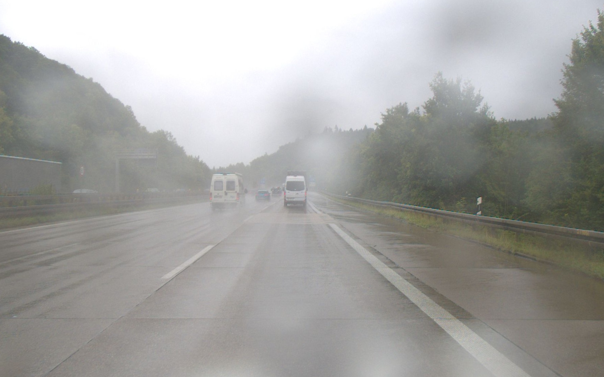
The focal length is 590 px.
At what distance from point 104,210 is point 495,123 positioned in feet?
91.2

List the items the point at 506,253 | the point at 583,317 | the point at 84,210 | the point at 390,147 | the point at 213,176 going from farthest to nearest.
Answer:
1. the point at 390,147
2. the point at 213,176
3. the point at 84,210
4. the point at 506,253
5. the point at 583,317

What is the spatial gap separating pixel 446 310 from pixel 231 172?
31.4m

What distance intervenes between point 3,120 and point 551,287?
272ft

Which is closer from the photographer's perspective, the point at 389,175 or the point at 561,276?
the point at 561,276

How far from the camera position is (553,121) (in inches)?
846

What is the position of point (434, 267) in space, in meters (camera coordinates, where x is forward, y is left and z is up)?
(11.44, -2.58, -1.48)

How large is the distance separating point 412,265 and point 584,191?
10.0 m

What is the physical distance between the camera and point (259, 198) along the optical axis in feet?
239

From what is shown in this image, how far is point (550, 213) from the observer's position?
2382cm

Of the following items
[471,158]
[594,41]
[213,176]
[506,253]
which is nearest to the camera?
[506,253]

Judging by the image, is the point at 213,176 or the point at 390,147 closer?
the point at 213,176

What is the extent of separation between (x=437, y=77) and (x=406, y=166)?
9905 millimetres

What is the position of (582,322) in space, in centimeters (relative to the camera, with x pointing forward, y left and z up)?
(680, -326, -148)

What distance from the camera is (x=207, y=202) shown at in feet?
123

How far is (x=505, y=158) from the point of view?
1934 inches

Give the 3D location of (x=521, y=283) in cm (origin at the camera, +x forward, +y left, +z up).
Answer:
(960, -360, -149)

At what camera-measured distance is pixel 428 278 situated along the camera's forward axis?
9810 mm

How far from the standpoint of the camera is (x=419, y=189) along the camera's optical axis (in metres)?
45.7

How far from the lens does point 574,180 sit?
1947cm

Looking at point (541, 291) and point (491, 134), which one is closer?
point (541, 291)

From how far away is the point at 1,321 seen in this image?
6699mm

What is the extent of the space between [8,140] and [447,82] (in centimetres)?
6076
